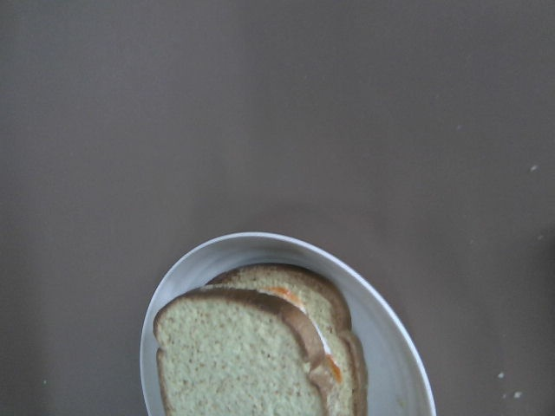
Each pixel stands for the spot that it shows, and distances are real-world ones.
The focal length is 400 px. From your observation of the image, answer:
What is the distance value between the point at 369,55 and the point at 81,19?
24.6cm

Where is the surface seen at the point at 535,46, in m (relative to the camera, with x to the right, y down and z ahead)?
(0.123, -0.077, 0.191)

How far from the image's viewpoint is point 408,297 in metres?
0.23

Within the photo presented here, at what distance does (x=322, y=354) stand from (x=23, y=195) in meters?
0.33

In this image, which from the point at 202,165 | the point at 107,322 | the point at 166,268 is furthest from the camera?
the point at 107,322

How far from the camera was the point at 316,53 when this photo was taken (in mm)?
240

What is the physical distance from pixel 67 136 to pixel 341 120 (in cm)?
24.8

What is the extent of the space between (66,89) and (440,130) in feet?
1.00

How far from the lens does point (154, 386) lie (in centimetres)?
29.0

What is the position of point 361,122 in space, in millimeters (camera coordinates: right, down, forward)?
(48, -49, 231)

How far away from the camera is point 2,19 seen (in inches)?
14.95

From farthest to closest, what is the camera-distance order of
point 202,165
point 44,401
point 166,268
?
point 44,401 > point 166,268 > point 202,165

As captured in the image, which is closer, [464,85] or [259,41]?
[464,85]

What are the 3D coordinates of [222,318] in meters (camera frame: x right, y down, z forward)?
(-0.030, 0.059, 0.212)

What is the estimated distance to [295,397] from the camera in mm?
201

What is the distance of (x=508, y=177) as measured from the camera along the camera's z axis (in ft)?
0.66

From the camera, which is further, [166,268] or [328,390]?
[166,268]

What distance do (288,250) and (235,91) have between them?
0.370 feet

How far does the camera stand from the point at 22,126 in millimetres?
377

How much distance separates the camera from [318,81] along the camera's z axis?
240mm

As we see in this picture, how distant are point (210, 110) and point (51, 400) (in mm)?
331

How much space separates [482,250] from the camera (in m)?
0.21

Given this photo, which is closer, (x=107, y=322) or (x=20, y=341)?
(x=107, y=322)
